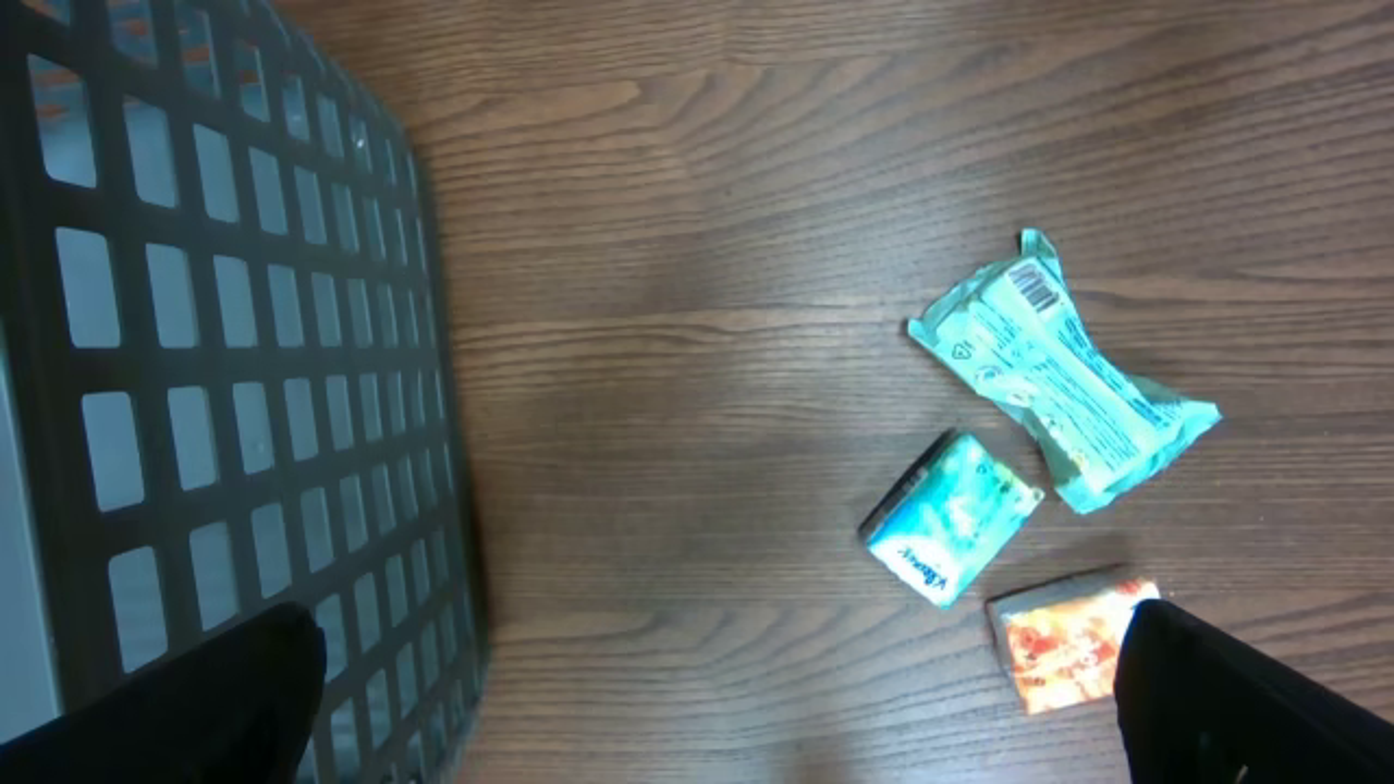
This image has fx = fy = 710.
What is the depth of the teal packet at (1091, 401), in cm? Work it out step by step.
True size ≈ 12.2 cm
Edges: (973, 275), (1156, 471)
Size in the image = sqrt((1156 - 973)^2 + (471 - 275)^2) = 268 px
Depth = focal length * true size / size in the image = 710 * 12.2 / 268 = 32.3 cm
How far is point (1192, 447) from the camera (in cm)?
35.2
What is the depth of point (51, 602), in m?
0.130
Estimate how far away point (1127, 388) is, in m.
0.319
